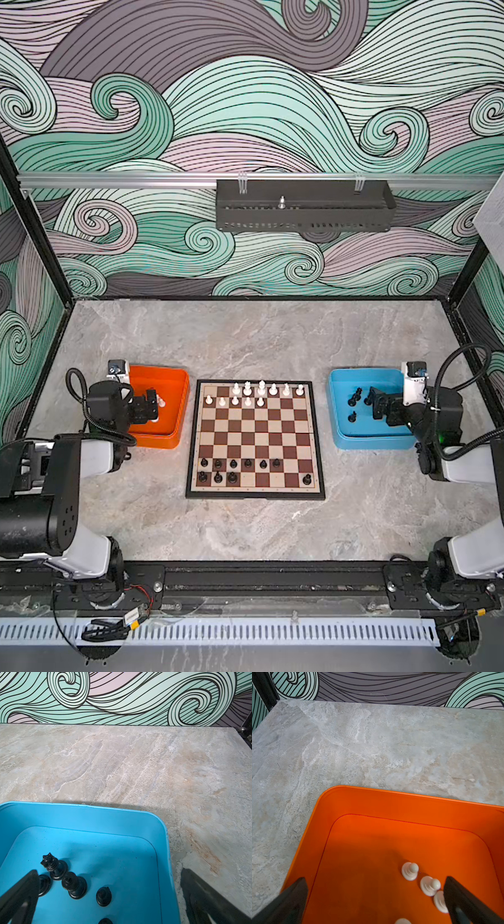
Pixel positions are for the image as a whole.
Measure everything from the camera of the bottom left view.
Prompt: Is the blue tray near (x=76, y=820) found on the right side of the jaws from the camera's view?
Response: No

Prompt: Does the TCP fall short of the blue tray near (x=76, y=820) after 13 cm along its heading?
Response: No

